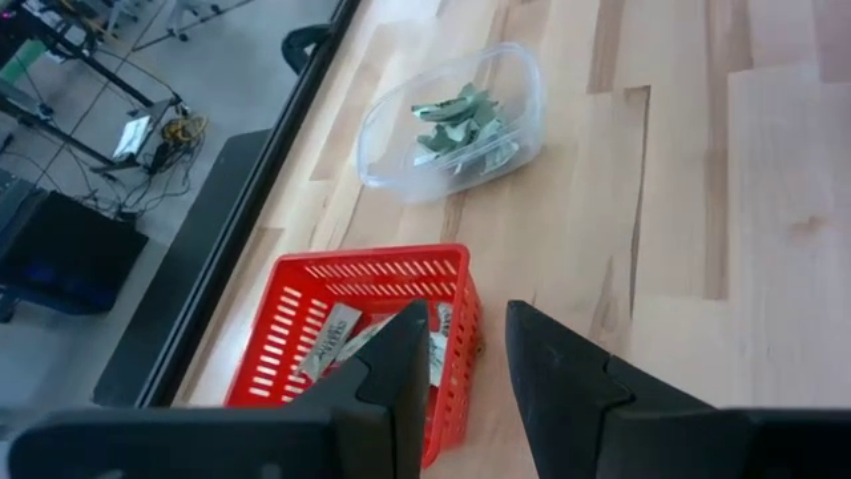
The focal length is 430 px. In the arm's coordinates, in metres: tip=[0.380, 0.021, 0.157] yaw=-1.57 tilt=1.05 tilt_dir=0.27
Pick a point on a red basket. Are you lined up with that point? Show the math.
Red basket: at (374, 280)
Where the gripper would land if lowered straight down: (572, 440)
Error right in the picture: about -0.105 m
Error up in the picture: about 0.104 m
Picture right, in the arm's axes = (cos(yaw), sin(yaw)) = (cos(-1.57), sin(-1.57)) = (0.001, -1.000)
Picture up, in the arm's axes = (-sin(yaw), cos(yaw)) = (1.000, 0.001)
Move = error right * picture right + error up * picture up = -0.105 * (0.001, -1.000) + 0.104 * (1.000, 0.001) = (0.104, 0.105) m
New position = tip + move = (0.380, 0.021) + (0.104, 0.105) = (0.484, 0.126) m
Length of the move = sqrt(0.104^2 + 0.105^2) = 0.148 m
Lined up (within 0.02 m)? 0.148 >= 0.02, so no
